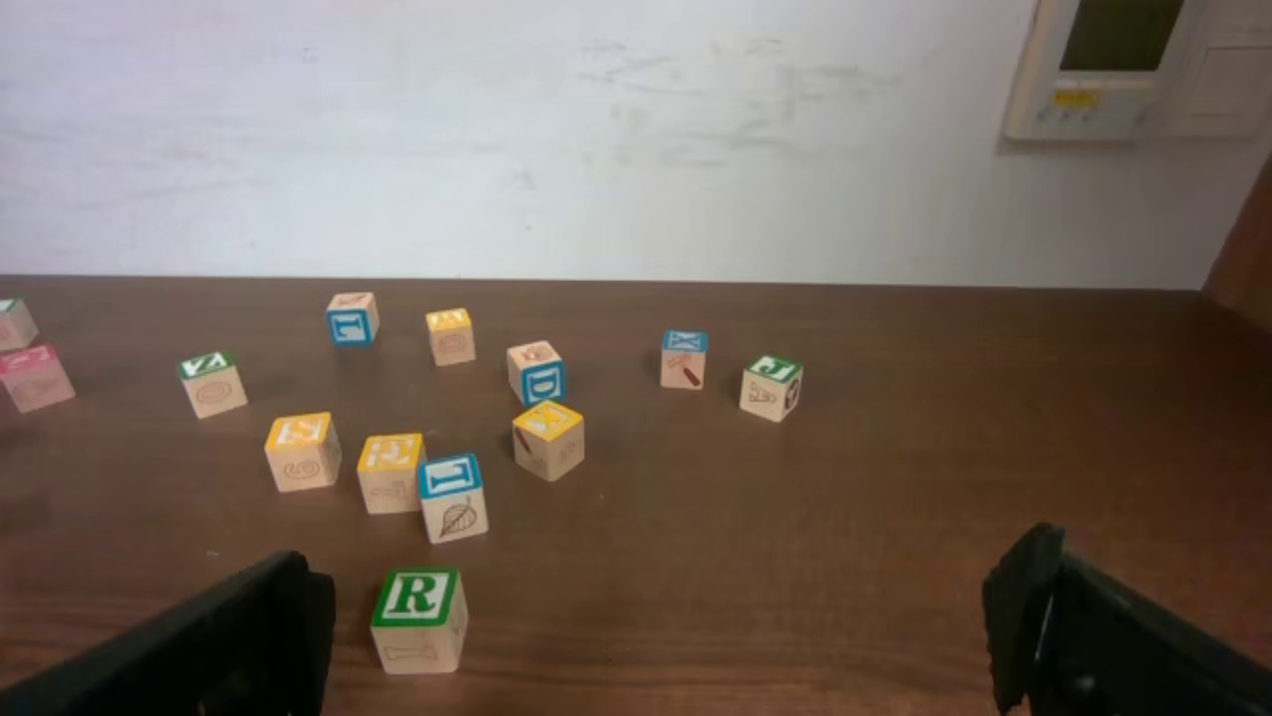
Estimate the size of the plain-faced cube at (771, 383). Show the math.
True span ≈ 4.0 cm
Endpoints: (764, 416), (778, 358)
Span in pixels = √((778 - 764)² + (416 - 358)²) = 60 px
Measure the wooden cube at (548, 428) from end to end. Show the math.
True span ≈ 4.6 cm
Endpoints: (548, 400), (548, 480)
Span in pixels = 480 - 400 = 80 px
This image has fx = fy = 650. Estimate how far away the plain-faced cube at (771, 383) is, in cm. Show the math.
Depth = focal length × true span / span in pixels = 650 × 4.0 / 60 = 43.3 cm
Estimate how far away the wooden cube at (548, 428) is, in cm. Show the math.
Depth = focal length × true span / span in pixels = 650 × 4.6 / 80 = 37.4 cm
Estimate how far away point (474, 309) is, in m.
0.570
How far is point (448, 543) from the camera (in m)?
0.330
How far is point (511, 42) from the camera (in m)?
0.525
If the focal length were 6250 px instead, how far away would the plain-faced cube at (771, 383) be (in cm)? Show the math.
Depth = focal length × true span / span in pixels = 6250 × 4.0 / 60 = 416.7 cm
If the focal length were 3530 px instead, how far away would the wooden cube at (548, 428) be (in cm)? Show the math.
Depth = focal length × true span / span in pixels = 3530 × 4.6 / 80 = 203.0 cm
